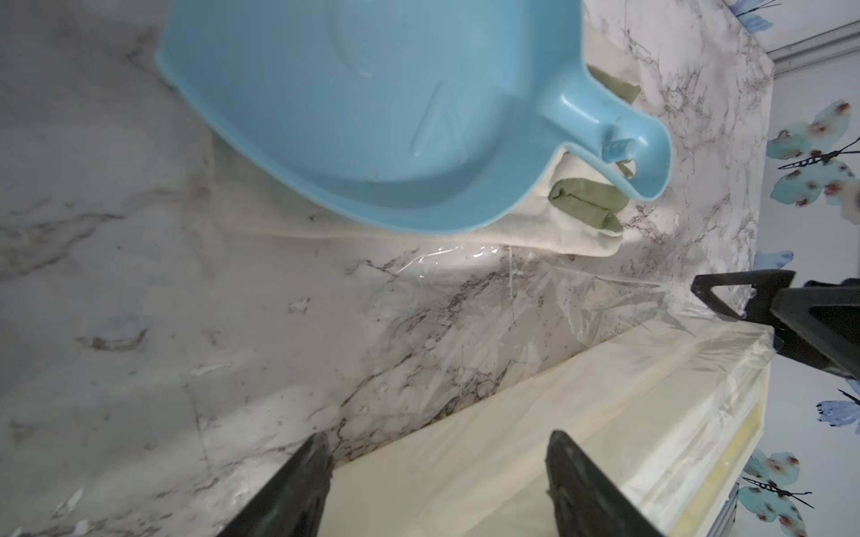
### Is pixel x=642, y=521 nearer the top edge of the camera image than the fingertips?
No.

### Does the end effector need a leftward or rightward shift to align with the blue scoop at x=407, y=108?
Left.

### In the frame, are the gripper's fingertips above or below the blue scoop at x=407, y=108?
Below.

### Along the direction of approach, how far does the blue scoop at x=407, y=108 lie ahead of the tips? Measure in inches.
2.8 in.

